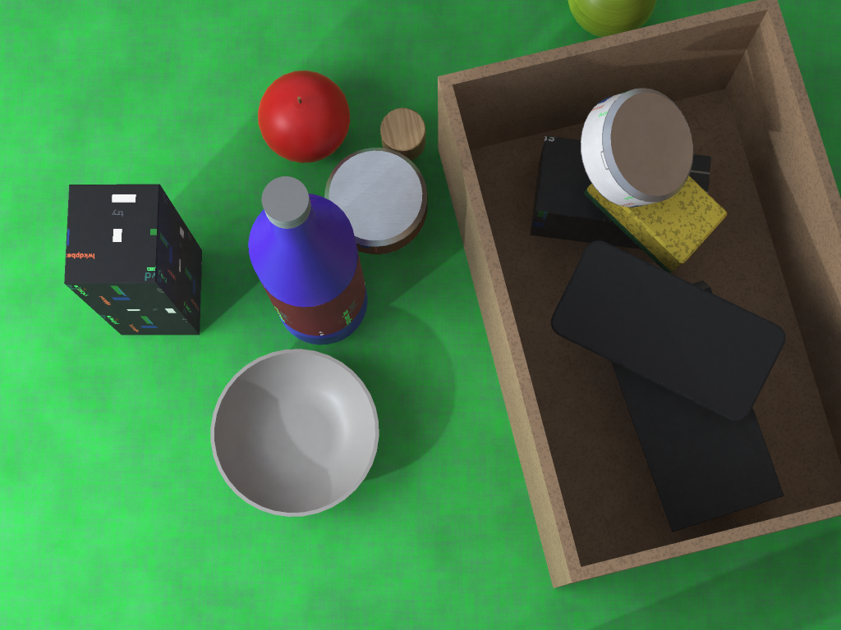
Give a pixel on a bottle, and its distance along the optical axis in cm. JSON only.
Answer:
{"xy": [308, 262], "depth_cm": 101.2}

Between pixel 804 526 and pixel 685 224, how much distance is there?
0.886 feet

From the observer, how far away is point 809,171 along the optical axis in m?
1.095

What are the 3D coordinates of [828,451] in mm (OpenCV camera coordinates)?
(331, 111, 1197)

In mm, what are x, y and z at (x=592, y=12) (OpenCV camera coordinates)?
(143, -251, 1224)

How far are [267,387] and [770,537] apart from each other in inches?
16.71

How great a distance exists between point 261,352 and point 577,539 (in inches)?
11.84

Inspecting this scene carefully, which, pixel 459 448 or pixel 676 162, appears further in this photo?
pixel 459 448

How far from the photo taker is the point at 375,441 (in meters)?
1.169

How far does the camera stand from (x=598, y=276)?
1100 millimetres

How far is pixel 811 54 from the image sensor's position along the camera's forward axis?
4.168 feet

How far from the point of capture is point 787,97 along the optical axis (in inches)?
43.46

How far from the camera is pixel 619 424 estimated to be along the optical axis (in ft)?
3.951

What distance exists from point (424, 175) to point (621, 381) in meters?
0.266

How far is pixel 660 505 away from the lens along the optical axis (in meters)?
1.190

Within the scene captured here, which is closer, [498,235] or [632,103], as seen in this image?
[632,103]

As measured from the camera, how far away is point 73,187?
105.3 cm

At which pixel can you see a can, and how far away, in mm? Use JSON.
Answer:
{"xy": [636, 148], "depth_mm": 1076}
